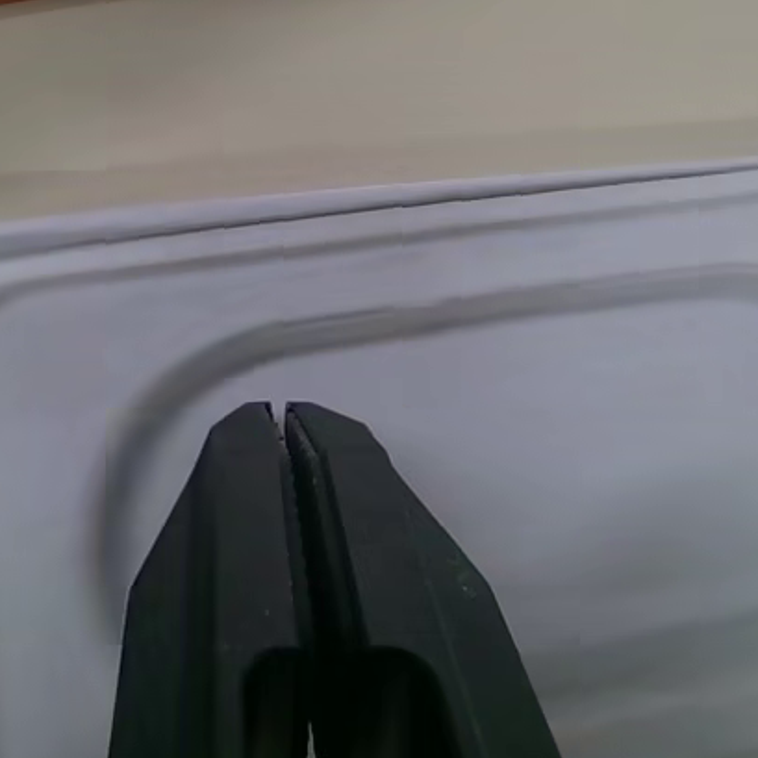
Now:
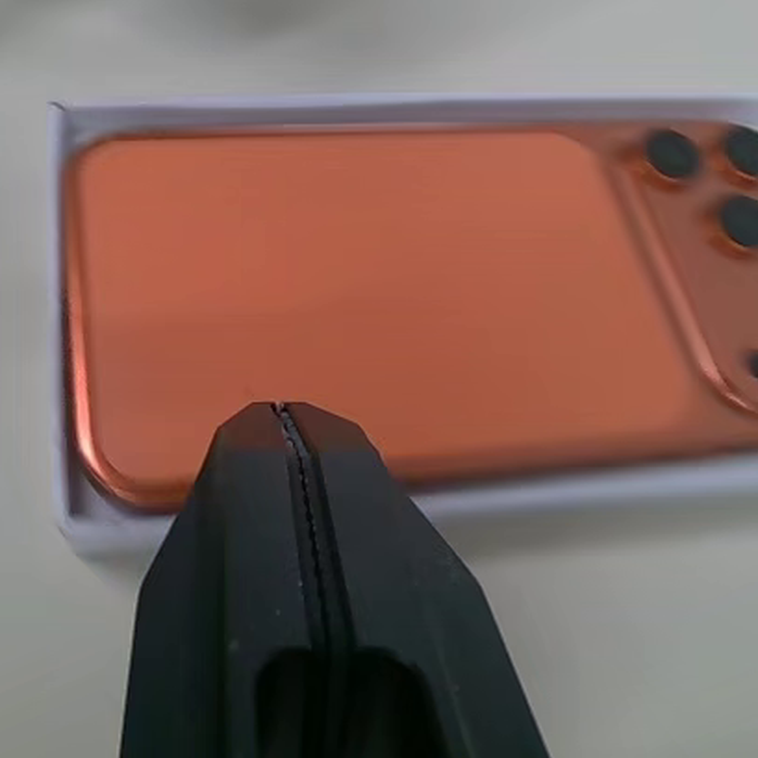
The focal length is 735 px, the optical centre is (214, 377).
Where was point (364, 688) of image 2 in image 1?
on the gripper
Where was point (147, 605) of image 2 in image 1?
on the gripper
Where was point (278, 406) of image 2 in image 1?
on the gripper
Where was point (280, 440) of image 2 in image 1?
on the gripper
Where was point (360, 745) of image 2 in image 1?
on the gripper
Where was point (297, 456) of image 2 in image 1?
on the gripper
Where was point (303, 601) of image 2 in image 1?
on the gripper
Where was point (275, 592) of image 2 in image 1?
on the gripper
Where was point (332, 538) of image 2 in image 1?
on the gripper
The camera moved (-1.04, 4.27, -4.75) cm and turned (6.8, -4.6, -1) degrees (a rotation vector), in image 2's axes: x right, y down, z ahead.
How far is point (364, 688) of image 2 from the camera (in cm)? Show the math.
Same point in image 1: it moves with the camera, so can't triangulate
Estimated depth ≈ 5.8 cm
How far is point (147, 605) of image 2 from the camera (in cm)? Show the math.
Same point in image 1: it moves with the camera, so can't triangulate
Estimated depth ≈ 6.5 cm
